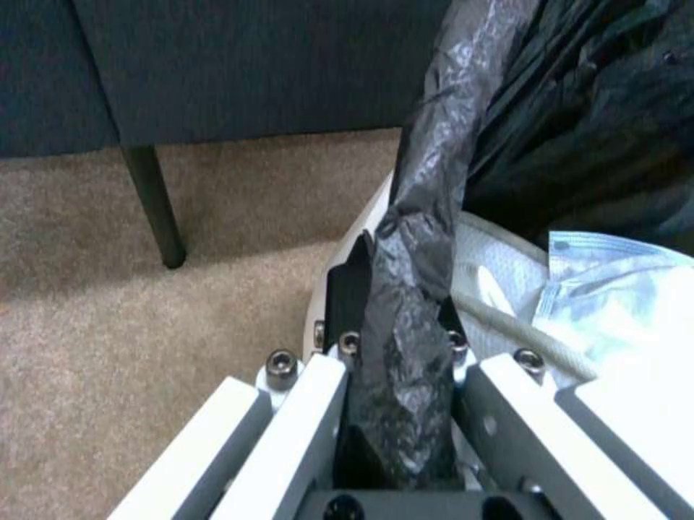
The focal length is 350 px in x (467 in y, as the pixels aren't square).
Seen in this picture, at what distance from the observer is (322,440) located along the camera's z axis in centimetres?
7.5

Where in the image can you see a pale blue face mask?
[615,289]

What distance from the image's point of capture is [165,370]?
37.5 centimetres

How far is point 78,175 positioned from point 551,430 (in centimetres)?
51.7

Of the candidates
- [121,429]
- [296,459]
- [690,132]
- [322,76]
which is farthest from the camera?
[121,429]

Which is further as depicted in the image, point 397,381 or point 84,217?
point 84,217

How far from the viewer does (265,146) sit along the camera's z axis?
0.502m

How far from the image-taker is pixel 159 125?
23.8cm

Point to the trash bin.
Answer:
[372,215]

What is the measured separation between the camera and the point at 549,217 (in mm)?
217

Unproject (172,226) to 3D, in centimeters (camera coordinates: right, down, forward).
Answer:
(-18.1, -2.3, 37.1)

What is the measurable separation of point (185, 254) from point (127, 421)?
14.5 cm

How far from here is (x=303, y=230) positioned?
0.470m

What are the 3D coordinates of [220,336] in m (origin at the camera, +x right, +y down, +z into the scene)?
(-0.141, 0.069, 0.400)

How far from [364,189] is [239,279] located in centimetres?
20.2

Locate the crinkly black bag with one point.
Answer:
(423, 217)

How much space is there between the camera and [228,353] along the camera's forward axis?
0.395 m

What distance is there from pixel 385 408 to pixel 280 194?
0.421 m

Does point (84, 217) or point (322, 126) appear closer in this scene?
point (322, 126)

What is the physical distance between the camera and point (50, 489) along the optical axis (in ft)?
1.050
